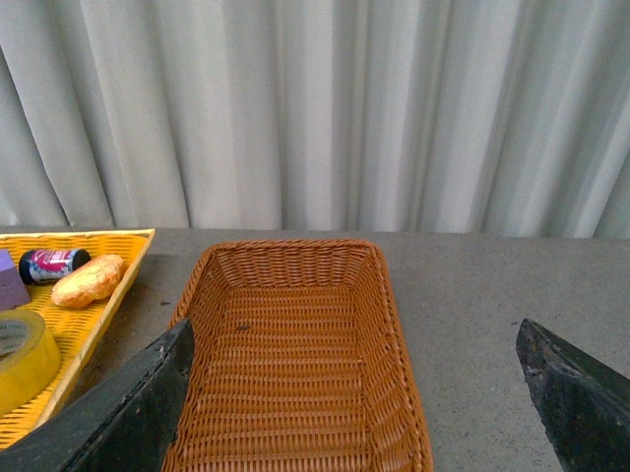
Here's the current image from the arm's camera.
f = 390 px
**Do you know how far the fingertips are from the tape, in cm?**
42.4 cm

